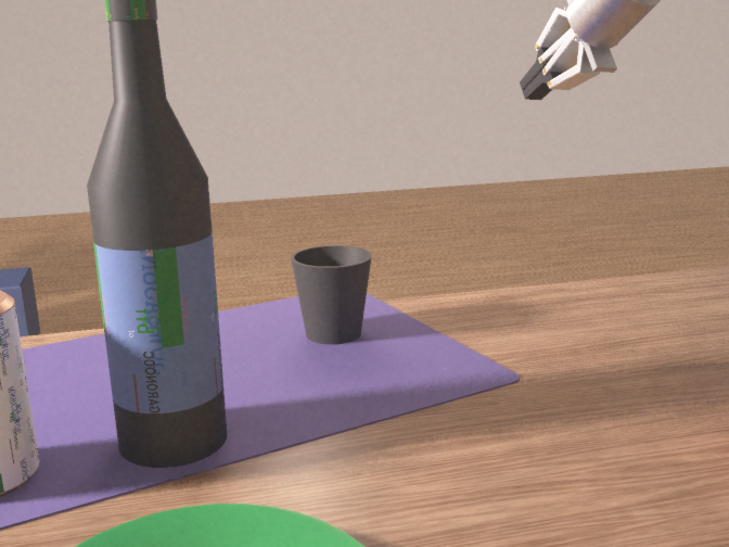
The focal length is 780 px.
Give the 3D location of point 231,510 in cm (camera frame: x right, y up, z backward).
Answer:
(-7.5, -13.5, -44.0)

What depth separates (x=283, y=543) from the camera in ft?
1.380

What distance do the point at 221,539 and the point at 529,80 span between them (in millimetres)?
538

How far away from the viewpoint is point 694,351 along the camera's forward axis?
2.288 ft

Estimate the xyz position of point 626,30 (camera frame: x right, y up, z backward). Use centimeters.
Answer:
(22.3, 20.7, -67.5)

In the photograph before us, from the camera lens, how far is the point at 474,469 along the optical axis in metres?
0.514

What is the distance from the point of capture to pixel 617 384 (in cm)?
63.4

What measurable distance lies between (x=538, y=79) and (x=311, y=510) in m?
0.481

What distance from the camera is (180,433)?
0.510 meters

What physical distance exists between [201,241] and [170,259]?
0.081ft

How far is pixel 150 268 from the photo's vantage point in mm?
474

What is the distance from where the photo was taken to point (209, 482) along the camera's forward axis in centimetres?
50.1

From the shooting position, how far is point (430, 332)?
742mm

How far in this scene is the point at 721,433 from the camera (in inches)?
21.94

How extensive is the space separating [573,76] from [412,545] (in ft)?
1.504

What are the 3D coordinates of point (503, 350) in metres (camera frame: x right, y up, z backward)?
(0.125, -0.068, -0.704)
